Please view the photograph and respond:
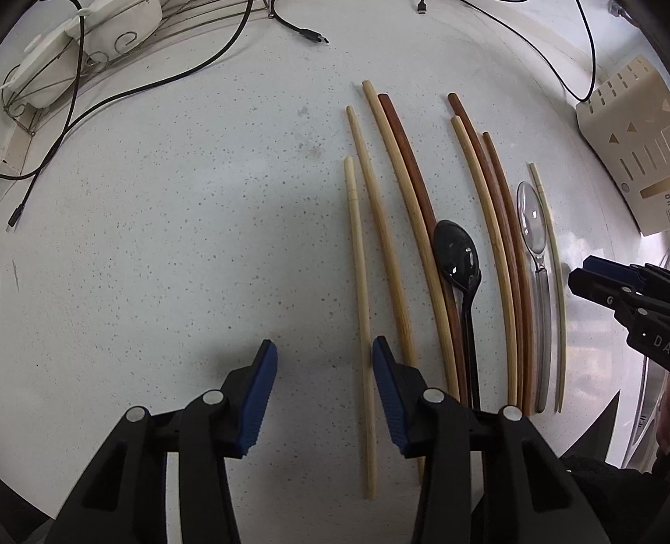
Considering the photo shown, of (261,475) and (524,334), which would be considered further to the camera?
(524,334)

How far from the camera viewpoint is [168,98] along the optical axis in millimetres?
141

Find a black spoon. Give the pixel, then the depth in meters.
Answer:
(458, 256), 0.132 meters

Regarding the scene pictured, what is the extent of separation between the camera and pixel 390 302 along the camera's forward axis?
13.7cm

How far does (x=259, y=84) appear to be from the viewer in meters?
0.149

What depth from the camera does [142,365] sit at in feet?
0.382

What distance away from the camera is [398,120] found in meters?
0.150

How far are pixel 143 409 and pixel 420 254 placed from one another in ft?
0.470

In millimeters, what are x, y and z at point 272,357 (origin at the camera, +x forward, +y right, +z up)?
(112, -27, -37)

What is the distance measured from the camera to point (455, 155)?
0.509ft

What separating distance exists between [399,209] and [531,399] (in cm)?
15.8

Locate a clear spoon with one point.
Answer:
(533,225)

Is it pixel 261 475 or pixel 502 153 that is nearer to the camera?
pixel 261 475

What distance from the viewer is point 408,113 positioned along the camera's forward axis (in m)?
0.156

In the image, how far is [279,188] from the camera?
5.48 inches

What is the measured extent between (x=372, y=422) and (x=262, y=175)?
0.146 meters

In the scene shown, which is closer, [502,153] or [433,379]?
[433,379]

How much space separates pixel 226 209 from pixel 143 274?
0.061 metres

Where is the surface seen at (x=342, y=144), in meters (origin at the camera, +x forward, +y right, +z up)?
(0.147, 0.005, 0.075)
